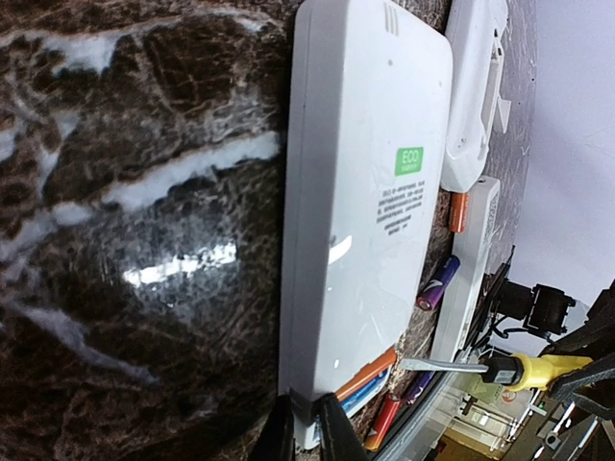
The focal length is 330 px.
Is the point at (444, 180) nearer the camera than the point at (285, 53), or is it the reverse? Reply in plain English.
The point at (285, 53) sits closer.

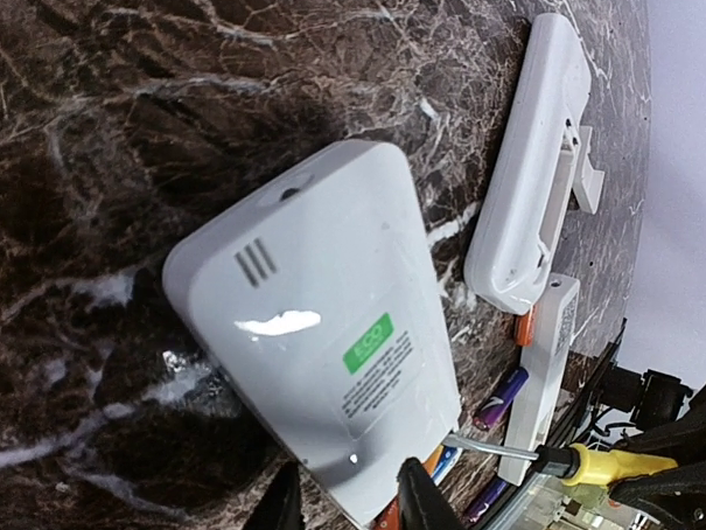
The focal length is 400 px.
Is the point at (608, 327) nearer the camera than the point at (264, 200), or is it the reverse? Reply in plain English.
The point at (264, 200) sits closer.

